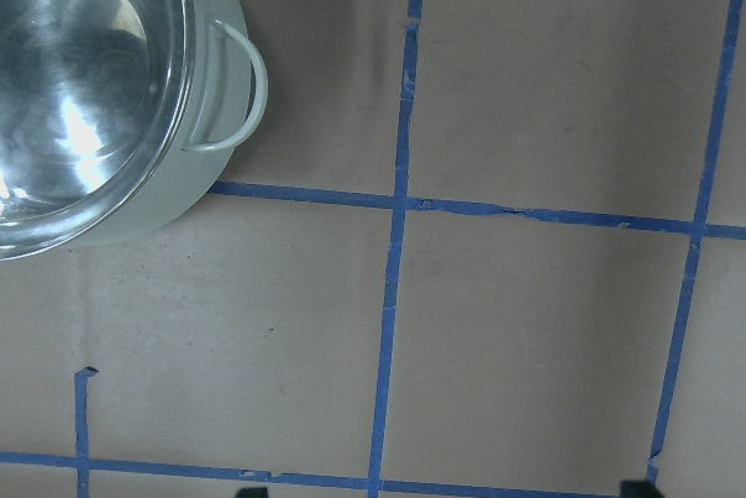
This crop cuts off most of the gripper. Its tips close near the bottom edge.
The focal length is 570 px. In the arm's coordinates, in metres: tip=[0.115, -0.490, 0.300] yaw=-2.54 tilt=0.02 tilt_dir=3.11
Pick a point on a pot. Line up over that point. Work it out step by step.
Pot: at (125, 85)
Where the gripper would land: (407, 315)
Error right in the image ≈ -0.186 m
Error up in the image ≈ 0.169 m
Image right, in the arm's axes = (cos(yaw), sin(yaw)) = (cos(-2.54), sin(-2.54)) = (-0.824, -0.566)
Image up, in the arm's axes = (-sin(yaw), cos(yaw)) = (0.566, -0.824)
Move = error right · image right + error up · image up = -0.186 · (-0.824, -0.566) + 0.169 · (0.566, -0.824) = (0.249, -0.034) m
New position = tip + move = (0.115, -0.490) + (0.249, -0.034) = (0.364, -0.524) m
Distance to move = √(0.249² + (-0.034)²) = 0.251 m
Lined up before moving (within 0.02 m)? 0.251 ≥ 0.02, so no
